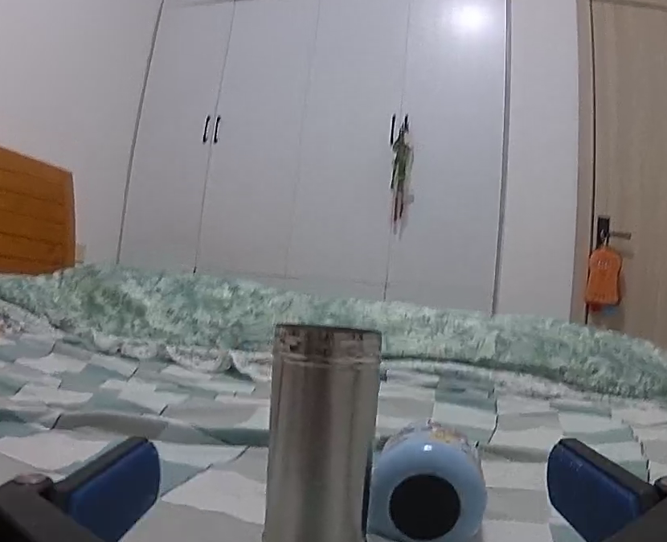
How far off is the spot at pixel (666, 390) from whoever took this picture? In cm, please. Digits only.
102
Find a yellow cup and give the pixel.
yellow cup not found
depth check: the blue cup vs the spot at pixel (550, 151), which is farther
spot at pixel (550, 151)
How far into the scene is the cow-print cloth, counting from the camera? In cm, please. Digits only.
not in the image
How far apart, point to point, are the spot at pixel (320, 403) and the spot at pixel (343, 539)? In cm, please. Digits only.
8
